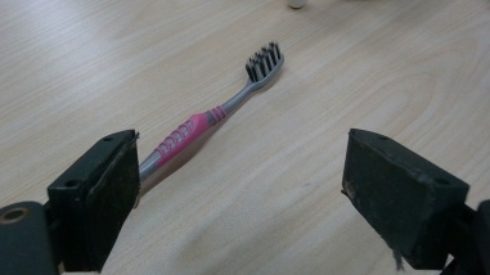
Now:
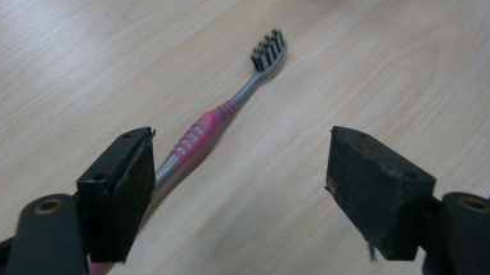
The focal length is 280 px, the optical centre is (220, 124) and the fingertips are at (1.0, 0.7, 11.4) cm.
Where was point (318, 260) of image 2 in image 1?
out of view
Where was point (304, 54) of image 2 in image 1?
[300, 70]
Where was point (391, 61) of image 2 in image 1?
[388, 82]
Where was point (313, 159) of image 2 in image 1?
[297, 171]
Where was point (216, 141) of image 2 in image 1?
[202, 145]
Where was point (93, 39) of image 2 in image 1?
[100, 40]
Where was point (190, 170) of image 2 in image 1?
[172, 170]
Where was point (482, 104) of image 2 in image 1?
[479, 132]
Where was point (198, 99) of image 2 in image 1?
[190, 103]
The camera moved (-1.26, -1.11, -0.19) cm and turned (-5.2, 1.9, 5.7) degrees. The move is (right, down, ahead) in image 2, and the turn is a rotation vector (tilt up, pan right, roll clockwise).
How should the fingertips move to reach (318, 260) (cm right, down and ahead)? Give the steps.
Match in image 1: out of view, so can't triangulate
Depth by eye ≈ 12.3 cm
Right of the camera = (x − centre x) × depth / focal length = (318 − 220) × 12.3 / 280 = 4.3 cm
Down from the camera = (y − centre y) × depth / focal length = (260 − 124) × 12.3 / 280 = 6.0 cm
From the fingertips = (right, down, depth) − fingertips = (4.3, 6.0, 12.3) − (1.0, 0.7, 11.4) = (3.3, 5.3, 0.9) cm
Would closing now pinch that exact spot? no
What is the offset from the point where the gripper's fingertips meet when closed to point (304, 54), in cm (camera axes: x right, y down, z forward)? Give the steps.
Match in image 1: (300, 70)
Lens distortion: small
Corrected for the turn = (300, 70) rotated by (5.2, -1.9, -5.7) degrees = (285, 36)
Shift in x = 285 − 304 = -19 px
Pixels from centre = 285 − 220 = 65 px
Depth = (focal length × move right − pixels from centre × move ahead) / shift = (280 × (-1.26) − 65 × (-0.19)) / (-19) = (-352.8 − (-12.35)) / (-19) = -340.45 / (-19) = 17.9 cm
Right of the camera = (x − centre x) × depth / focal length = (304 − 220) × 17.9 / 280 = 5.4 cm
Down from the camera = (y − centre y) × depth / focal length = (54 − 124) × 17.9 / 280 = -4.5 cm
From the fingertips = (right, down, depth) − fingertips = (5.4, -4.5, 17.9) − (1.0, 0.7, 11.4) = (4.4, -5.2, 6.5) cm
Would closing now pinch that exact spot? no
